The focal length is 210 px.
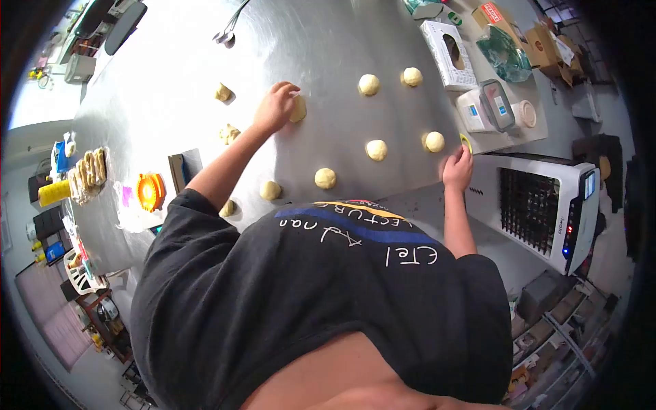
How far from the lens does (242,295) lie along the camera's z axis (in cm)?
13.8

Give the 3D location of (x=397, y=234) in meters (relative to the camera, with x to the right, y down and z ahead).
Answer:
(0.084, 0.028, 0.220)

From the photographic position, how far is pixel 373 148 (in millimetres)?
430

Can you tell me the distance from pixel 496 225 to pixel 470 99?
0.939 metres

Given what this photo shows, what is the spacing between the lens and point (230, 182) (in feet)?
1.157

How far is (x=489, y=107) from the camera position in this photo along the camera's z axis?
0.319 meters

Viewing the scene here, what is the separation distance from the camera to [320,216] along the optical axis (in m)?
0.206

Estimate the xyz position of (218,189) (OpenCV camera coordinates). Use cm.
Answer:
(-18.0, -3.4, 33.3)

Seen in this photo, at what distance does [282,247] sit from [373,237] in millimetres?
96

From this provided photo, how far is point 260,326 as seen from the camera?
12.7 cm

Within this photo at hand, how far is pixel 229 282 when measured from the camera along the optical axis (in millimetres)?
145

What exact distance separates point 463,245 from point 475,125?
32.8cm

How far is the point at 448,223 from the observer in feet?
1.330

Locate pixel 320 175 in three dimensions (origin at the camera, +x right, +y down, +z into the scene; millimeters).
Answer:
(-1, -73, 454)

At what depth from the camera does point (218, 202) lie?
34.6cm

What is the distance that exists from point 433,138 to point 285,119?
12.94 inches

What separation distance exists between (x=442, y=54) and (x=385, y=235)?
0.526m
